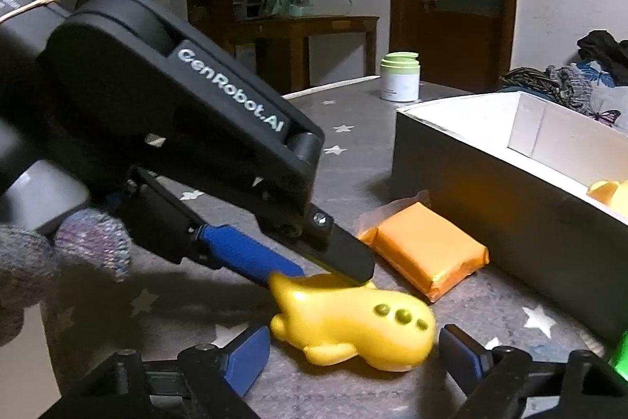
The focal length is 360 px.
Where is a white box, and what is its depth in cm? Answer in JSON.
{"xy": [537, 218], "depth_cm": 17.1}
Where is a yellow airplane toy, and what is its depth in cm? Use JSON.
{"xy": [354, 323], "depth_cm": 13.9}
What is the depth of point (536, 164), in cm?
33.0
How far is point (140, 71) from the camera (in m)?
0.063
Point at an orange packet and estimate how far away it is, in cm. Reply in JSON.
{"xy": [427, 252], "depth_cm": 19.1}
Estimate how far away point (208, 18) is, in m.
3.232
